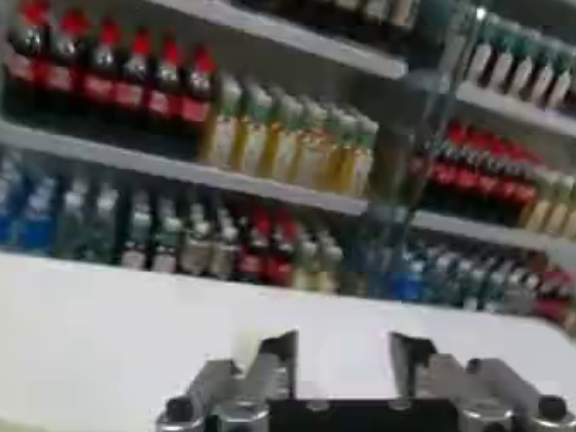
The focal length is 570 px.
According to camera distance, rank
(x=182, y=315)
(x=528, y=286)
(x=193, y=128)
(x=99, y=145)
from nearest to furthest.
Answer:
1. (x=182, y=315)
2. (x=99, y=145)
3. (x=193, y=128)
4. (x=528, y=286)

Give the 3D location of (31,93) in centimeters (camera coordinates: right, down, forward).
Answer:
(-52.8, -25.5, 118.4)

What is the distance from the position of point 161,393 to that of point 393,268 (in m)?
1.103

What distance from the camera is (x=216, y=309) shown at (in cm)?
55.3

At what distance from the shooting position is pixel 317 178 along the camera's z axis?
142.3 centimetres

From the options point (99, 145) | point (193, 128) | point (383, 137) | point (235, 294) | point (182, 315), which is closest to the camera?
point (182, 315)

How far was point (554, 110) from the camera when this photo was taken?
1.606 meters

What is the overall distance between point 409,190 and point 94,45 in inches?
31.04

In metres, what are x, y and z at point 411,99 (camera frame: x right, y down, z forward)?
(0.303, -0.285, 1.370)

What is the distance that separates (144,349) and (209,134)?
3.008 feet

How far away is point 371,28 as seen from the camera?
4.503 feet

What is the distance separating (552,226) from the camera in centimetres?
169.6

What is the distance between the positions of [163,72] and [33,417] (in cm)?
99.4

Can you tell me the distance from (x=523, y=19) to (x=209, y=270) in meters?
1.256

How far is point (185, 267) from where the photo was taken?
1.378m

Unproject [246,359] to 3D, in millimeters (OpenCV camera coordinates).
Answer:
(-35, 123, 487)

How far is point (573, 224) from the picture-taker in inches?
67.88

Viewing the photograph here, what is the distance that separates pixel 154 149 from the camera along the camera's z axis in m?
1.283

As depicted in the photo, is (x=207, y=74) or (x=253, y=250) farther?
(x=253, y=250)

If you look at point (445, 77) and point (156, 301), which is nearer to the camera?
point (156, 301)

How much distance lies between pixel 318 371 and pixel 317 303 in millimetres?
135

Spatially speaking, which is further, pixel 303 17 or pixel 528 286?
pixel 528 286

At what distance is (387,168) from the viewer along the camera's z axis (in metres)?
1.424
